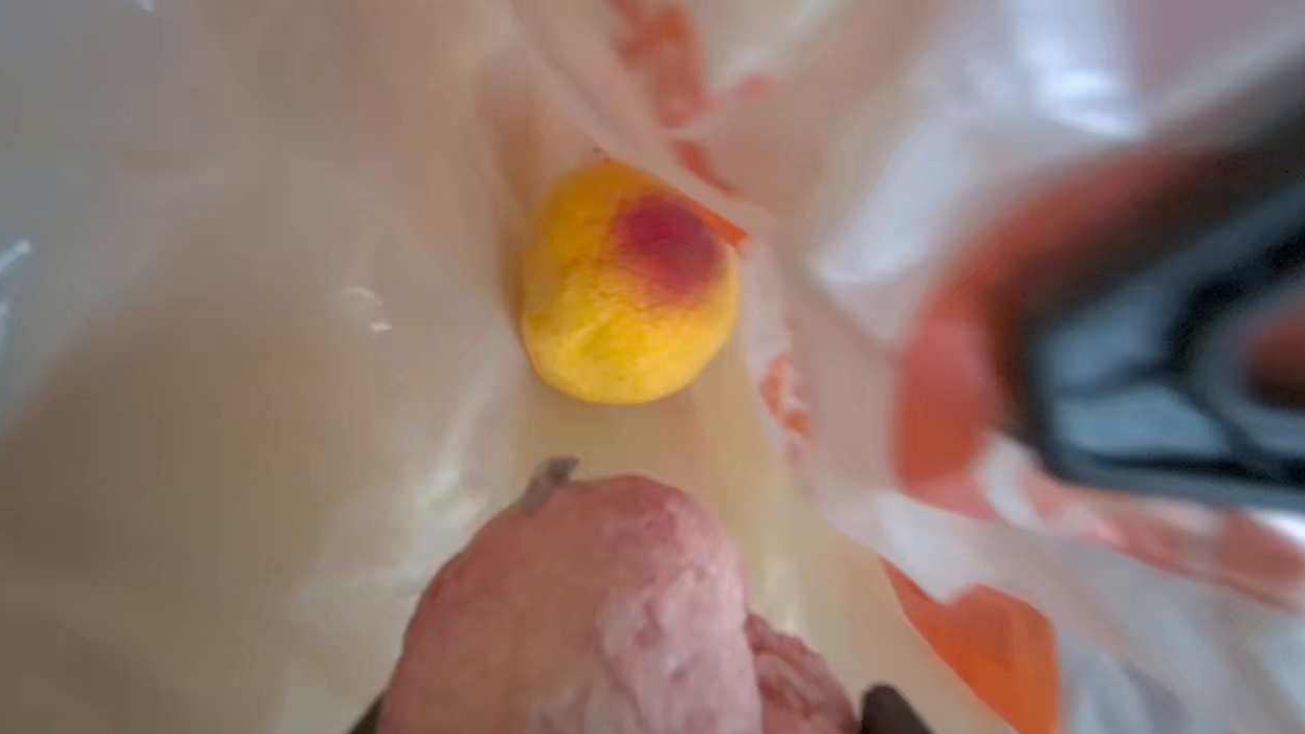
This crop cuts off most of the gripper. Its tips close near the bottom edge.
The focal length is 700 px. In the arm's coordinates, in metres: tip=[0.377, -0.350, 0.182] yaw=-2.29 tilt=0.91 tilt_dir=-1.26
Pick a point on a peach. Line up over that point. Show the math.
Peach: at (633, 726)
Where the gripper would land: (638, 721)
Gap right in the image ≈ -0.016 m
Gap up in the image ≈ 0.006 m
Image right, in the arm's axes = (cos(yaw), sin(yaw)) = (cos(-2.29), sin(-2.29)) = (-0.659, -0.752)
Image up, in the arm's axes = (-sin(yaw), cos(yaw)) = (0.752, -0.659)
Move = gap right × image right + gap up × image up = -0.016 × (-0.659, -0.752) + 0.006 × (0.752, -0.659) = (0.015, 0.008) m
Target = tip + move = (0.377, -0.350) + (0.015, 0.008) = (0.392, -0.342) m
Length of the move = √(0.015² + 0.008²) = 0.017 m
Lined up before the move (within 0.02 m)? 0.017 < 0.02, so yes
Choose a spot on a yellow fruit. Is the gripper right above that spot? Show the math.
Yellow fruit: at (627, 291)
Where the gripper would land: (638, 721)
Gap right in the image ≈ 0.045 m
Gap up in the image ≈ 0.086 m
Image right, in the arm's axes = (cos(yaw), sin(yaw)) = (cos(-2.29), sin(-2.29)) = (-0.659, -0.752)
Image up, in the arm's axes = (-sin(yaw), cos(yaw)) = (0.752, -0.659)
Move = gap right × image right + gap up × image up = 0.045 × (-0.659, -0.752) + 0.086 × (0.752, -0.659) = (0.035, -0.091) m
Target = tip + move = (0.377, -0.350) + (0.035, -0.091) = (0.412, -0.441) m
Length of the move = √(0.035² + (-0.091)²) = 0.097 m
Lined up (within 0.02 m)? 0.097 ≥ 0.02, so no
